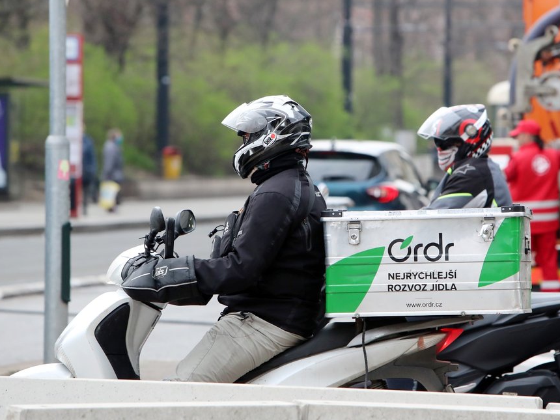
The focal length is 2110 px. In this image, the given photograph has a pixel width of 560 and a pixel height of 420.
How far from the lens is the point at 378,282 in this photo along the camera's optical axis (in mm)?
7965

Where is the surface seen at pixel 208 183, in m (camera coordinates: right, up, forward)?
(-2.10, 0.78, 61.50)

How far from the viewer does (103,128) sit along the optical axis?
2245 inches

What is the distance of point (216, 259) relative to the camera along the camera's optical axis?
7949 mm

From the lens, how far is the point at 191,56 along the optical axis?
68937mm

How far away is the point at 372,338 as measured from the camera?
8242mm

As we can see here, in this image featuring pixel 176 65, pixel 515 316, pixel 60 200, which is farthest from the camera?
pixel 176 65

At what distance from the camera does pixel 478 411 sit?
664 cm

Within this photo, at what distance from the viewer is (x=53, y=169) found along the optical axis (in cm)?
1392

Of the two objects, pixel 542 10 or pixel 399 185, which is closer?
pixel 542 10

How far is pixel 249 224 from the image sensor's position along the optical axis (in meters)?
7.97

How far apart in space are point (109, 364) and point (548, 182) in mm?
11431

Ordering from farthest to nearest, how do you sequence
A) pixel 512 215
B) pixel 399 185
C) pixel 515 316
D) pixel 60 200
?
pixel 399 185
pixel 60 200
pixel 515 316
pixel 512 215

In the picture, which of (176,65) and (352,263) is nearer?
(352,263)

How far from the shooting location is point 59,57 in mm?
13664

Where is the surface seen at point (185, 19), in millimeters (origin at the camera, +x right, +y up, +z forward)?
(-3566, 7181, 79436)

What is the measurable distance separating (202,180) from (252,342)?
5391 cm

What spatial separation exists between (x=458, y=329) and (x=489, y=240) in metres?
1.07

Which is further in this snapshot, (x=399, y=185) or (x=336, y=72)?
(x=336, y=72)

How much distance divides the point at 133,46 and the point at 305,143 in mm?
57957

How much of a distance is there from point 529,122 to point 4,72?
36537 mm

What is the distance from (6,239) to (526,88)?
60.4 ft

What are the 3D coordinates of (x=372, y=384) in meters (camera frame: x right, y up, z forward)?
(0.39, -0.74, 8.97)
